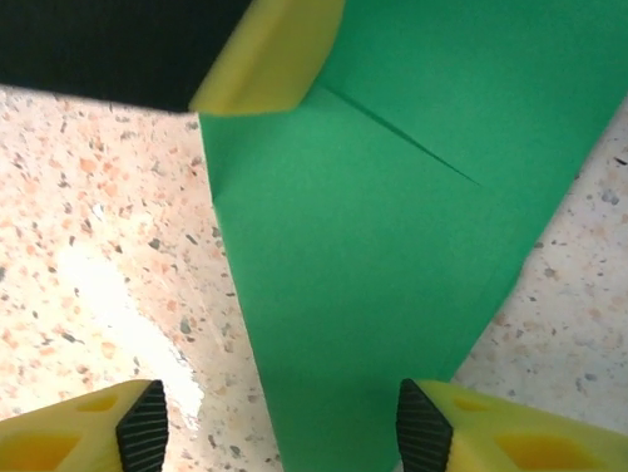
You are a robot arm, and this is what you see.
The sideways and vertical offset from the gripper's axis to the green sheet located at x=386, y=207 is 25 mm to the right and 24 mm up.
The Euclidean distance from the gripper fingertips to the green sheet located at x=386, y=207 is 52 mm.
